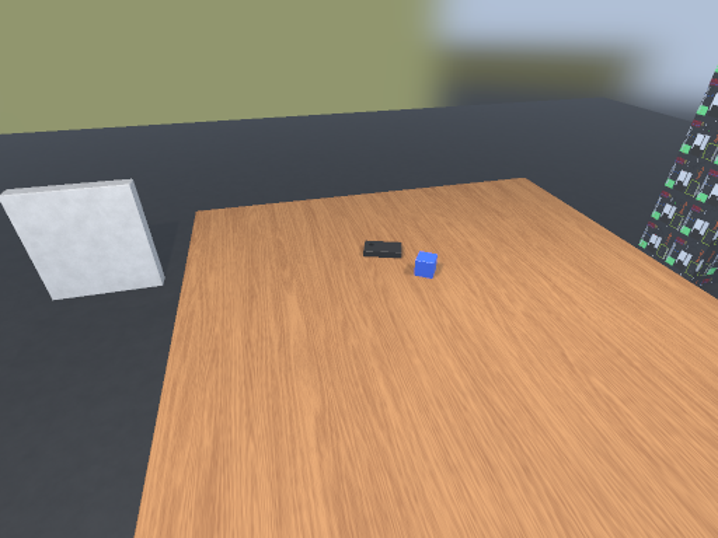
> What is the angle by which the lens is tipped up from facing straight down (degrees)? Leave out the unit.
56
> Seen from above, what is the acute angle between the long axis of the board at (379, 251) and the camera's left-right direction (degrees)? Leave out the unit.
5
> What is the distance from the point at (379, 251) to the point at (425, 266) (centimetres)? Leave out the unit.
11
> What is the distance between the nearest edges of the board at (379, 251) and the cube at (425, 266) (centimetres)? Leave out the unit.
4
